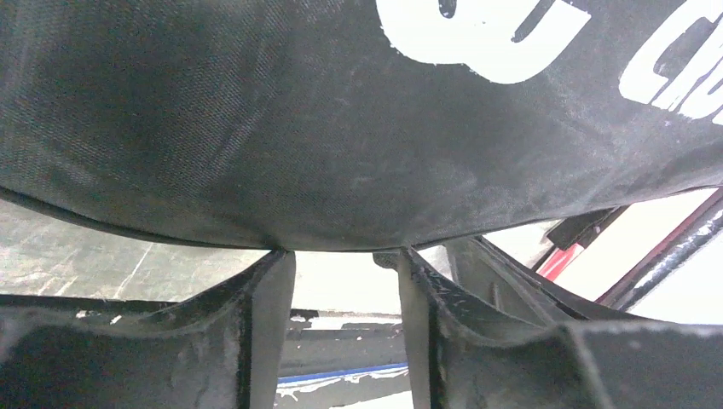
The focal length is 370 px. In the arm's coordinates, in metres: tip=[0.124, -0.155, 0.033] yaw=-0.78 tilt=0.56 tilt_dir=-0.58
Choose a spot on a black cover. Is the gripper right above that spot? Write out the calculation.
Black cover: pixel (219, 123)
Going straight down, the gripper lands at: (345, 249)
Offset right in the image ≈ -0.032 m
Offset up in the image ≈ 0.068 m
Image right, in the arm's axes = (cos(yaw), sin(yaw)) = (cos(-0.78), sin(-0.78)) = (0.711, -0.703)
Image up, in the arm's axes = (-sin(yaw), cos(yaw)) = (0.703, 0.711)
Move = offset right × image right + offset up × image up = -0.032 × (0.711, -0.703) + 0.068 × (0.703, 0.711) = (0.025, 0.071) m
Goal = tip + move = (0.124, -0.155) + (0.025, 0.071) = (0.149, -0.084) m
Distance to move = √(0.025² + 0.071²) = 0.075 m
Lined up (within 0.02 m)? 0.075 ≥ 0.02, so no
